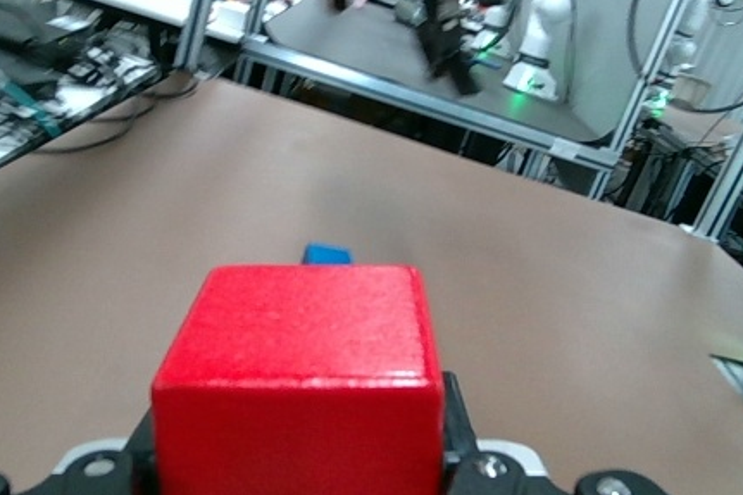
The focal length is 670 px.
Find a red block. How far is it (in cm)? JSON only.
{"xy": [300, 387], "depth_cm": 11.2}
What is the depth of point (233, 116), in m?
1.240
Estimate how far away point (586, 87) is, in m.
2.496
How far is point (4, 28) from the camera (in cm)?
108.5
